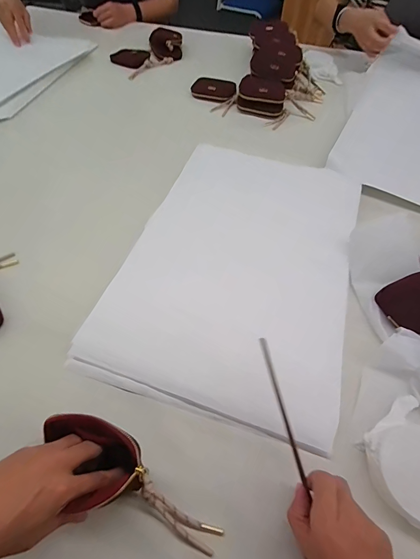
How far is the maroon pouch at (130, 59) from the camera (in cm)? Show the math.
Endpoints: (109, 55), (149, 57)
Actual size: about 12.2 cm
Size in pixels = sqrt((149 - 109)^2 + (57 - 55)^2) = 40 px
Focal length: about 310 px
Depth = focal length * actual size / size in pixels = 310 * 12.2 / 40 = 94.5 cm
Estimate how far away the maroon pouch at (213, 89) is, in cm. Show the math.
Endpoints: (191, 86), (235, 93)
Actual size: about 12.3 cm
Size in pixels = sqrt((235 - 191)^2 + (93 - 86)^2) = 45 px
Depth = focal length * actual size / size in pixels = 310 * 12.3 / 45 = 84.7 cm
